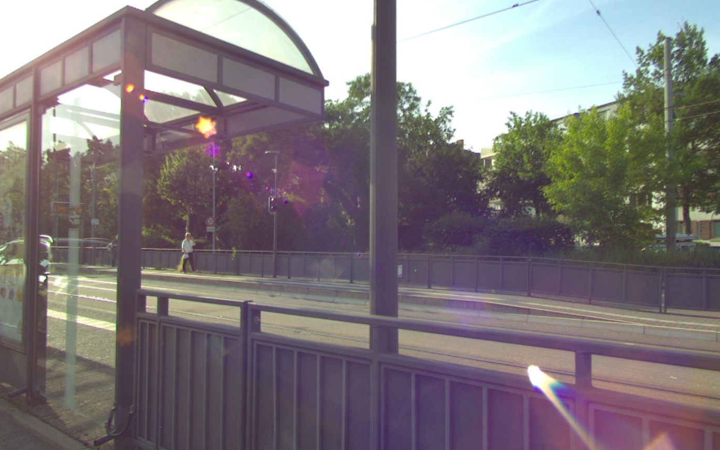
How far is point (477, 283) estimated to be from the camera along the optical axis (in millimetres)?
14291

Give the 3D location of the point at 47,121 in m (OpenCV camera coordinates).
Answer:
(-2.38, -0.77, 3.79)

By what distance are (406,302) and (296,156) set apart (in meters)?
19.8

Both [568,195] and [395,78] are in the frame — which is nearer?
[395,78]

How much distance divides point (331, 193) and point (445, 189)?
7.47m

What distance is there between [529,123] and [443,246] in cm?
1049

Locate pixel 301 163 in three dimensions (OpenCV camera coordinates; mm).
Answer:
(-3278, -3305, 28851)

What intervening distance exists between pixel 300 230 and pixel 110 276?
14104 millimetres

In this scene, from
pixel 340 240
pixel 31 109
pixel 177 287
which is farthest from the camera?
pixel 340 240

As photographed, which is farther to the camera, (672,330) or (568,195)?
(568,195)

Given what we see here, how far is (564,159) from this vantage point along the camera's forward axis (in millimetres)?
24643

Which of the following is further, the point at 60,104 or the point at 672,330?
the point at 672,330

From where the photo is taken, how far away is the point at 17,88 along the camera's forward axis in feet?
13.2

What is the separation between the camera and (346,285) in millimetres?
16305

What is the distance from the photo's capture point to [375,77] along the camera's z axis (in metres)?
1.92

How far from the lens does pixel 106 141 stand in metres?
6.78

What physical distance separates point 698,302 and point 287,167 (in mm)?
23377

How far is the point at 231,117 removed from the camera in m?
5.16

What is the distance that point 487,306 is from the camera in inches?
440

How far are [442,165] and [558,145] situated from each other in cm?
815

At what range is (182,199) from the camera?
21.4 meters

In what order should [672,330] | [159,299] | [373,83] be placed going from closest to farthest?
1. [373,83]
2. [672,330]
3. [159,299]

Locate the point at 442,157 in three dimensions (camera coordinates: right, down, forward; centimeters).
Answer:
(514, -416, 3343)
